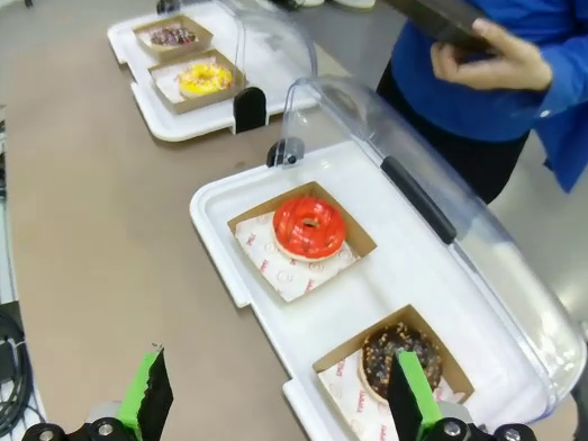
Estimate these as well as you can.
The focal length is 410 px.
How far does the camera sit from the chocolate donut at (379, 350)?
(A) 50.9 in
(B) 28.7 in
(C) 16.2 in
C

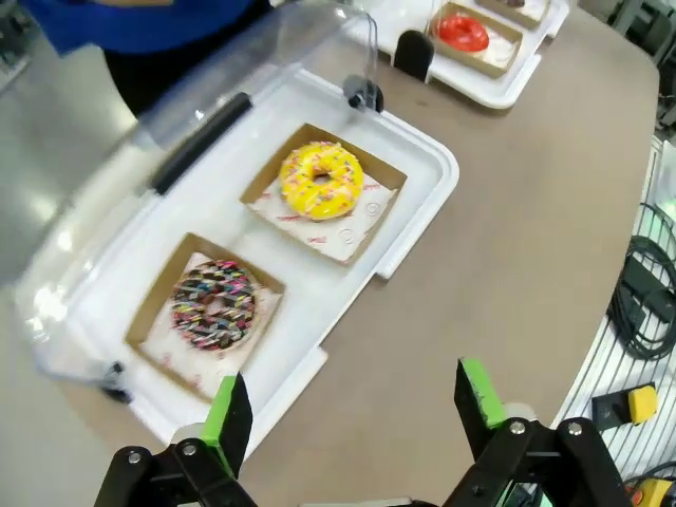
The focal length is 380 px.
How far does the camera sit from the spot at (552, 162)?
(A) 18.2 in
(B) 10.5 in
A

